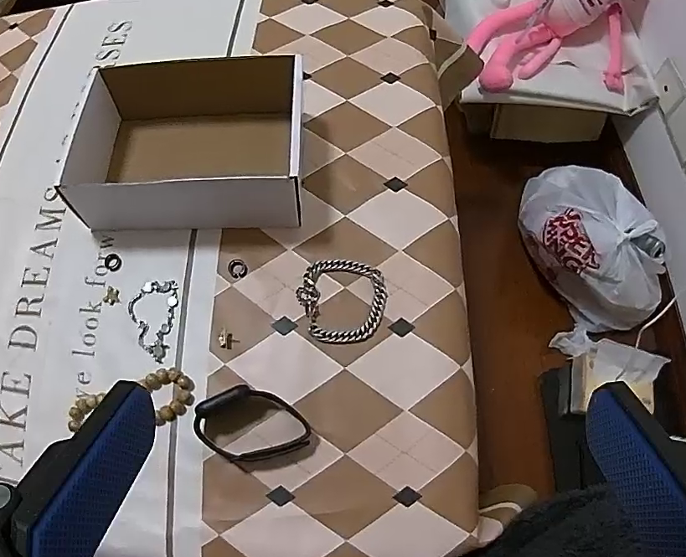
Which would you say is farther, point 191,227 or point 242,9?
point 242,9

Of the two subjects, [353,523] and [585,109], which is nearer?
[353,523]

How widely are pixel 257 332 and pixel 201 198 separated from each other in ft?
0.336

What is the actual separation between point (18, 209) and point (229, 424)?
0.273m

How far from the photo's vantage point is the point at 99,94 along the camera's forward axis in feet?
1.239

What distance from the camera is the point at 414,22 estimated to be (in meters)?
0.489

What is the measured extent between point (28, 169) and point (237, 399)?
0.981 ft

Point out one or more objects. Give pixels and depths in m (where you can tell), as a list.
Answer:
- white plastic bag (592, 247): 0.681 m
- wooden bead bracelet (169, 394)
- pink plush toy (567, 12): 0.774 m
- thick silver chain bracelet (345, 299)
- open white cardboard box (194, 151): 0.419 m
- checked tablecloth (374, 105): 0.444 m

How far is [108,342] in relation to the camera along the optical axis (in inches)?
14.04

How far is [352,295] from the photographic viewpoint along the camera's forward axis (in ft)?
1.233

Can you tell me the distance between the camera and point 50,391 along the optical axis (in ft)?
1.114

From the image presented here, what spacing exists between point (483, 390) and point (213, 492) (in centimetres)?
56.2

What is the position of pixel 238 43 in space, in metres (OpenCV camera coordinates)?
(-0.108, -0.234, 0.474)

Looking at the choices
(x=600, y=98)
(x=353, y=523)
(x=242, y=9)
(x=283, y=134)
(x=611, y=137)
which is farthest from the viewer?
(x=611, y=137)

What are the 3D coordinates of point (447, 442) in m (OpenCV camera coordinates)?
(0.070, 0.112, 0.335)

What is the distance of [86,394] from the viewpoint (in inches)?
13.41

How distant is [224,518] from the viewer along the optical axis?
0.313 m

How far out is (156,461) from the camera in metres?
0.325
